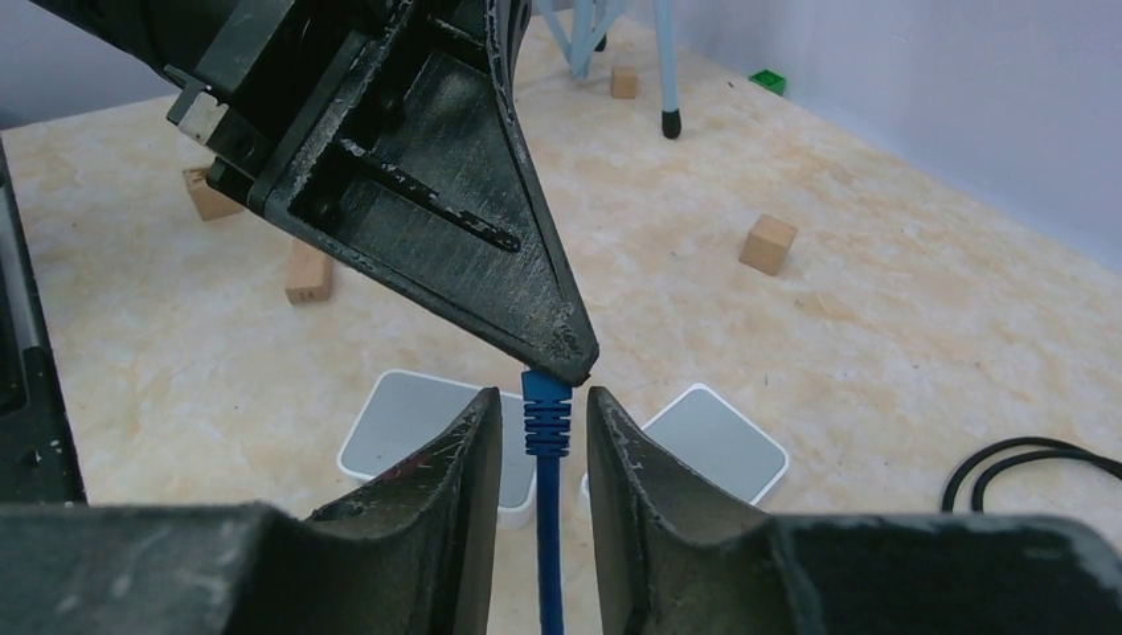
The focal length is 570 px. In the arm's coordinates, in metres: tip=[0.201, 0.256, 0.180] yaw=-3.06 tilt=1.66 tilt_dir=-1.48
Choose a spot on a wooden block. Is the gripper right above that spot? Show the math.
Wooden block: at (769, 241)
Going straight down, the gripper lands at: (546, 400)
Offset right in the image ≈ 0.170 m
Offset up in the image ≈ 0.254 m
Image right, in the arm's axes = (cos(yaw), sin(yaw)) = (cos(-3.06), sin(-3.06)) = (-0.997, -0.082)
Image up, in the arm's axes = (-sin(yaw), cos(yaw)) = (0.082, -0.997)
Move = offset right × image right + offset up × image up = 0.170 × (-0.997, -0.082) + 0.254 × (0.082, -0.997) = (-0.149, -0.267) m
Goal = tip + move = (0.201, 0.256) + (-0.149, -0.267) = (0.052, -0.011) m
Distance to move = √((-0.149)² + (-0.267)²) = 0.306 m
Lined up (within 0.02 m)? 0.306 ≥ 0.02, so no
